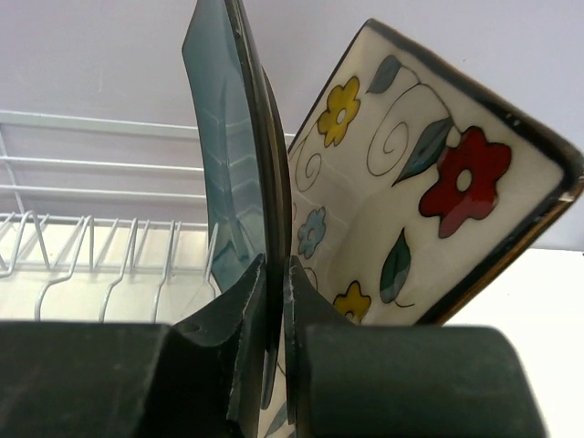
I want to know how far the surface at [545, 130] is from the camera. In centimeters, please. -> 9.9 centimeters or so.
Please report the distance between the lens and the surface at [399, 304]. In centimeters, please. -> It's roughly 13.4 centimeters from the lens.
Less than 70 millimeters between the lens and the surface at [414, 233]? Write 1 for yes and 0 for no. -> 0
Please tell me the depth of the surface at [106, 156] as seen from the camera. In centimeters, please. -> The surface at [106, 156] sits about 31.2 centimeters away.
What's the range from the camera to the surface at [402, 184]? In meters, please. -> It's about 0.162 meters away.
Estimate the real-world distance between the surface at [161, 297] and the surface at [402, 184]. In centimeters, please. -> Roughly 21.5 centimeters in a straight line.
